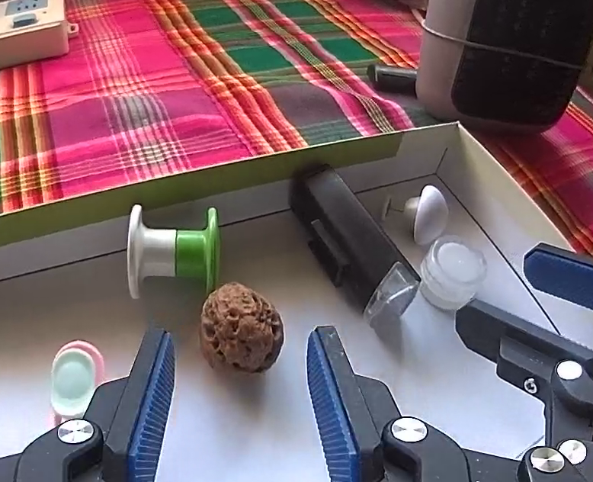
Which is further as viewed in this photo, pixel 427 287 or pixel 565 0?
pixel 565 0

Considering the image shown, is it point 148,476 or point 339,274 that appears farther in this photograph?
point 339,274

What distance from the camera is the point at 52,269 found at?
170 millimetres

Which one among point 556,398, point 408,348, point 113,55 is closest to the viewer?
point 556,398

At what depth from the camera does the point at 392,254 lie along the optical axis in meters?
0.170

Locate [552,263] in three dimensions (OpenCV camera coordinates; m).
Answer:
(0.096, 0.009, 0.158)

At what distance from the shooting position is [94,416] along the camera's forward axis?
0.083 meters

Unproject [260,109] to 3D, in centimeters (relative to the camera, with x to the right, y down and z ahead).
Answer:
(-2.0, -7.6, 26.4)

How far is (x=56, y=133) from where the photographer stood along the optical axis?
0.225m

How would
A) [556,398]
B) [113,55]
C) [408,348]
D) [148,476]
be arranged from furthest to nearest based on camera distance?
[113,55] → [408,348] → [556,398] → [148,476]

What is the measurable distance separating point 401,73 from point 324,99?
0.067 m

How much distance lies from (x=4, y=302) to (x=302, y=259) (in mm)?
123

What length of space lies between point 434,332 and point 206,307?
0.094m

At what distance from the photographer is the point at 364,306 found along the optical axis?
17.4 cm

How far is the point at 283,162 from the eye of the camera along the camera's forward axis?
0.188 metres

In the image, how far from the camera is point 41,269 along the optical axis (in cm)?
16.7

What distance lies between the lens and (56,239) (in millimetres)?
161

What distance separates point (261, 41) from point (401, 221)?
0.621 ft

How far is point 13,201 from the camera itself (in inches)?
7.47

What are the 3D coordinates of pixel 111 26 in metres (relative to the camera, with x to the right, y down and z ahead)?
(-0.140, -0.167, 0.318)

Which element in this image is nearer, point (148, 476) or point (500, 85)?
point (148, 476)

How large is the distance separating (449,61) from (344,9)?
0.628 feet
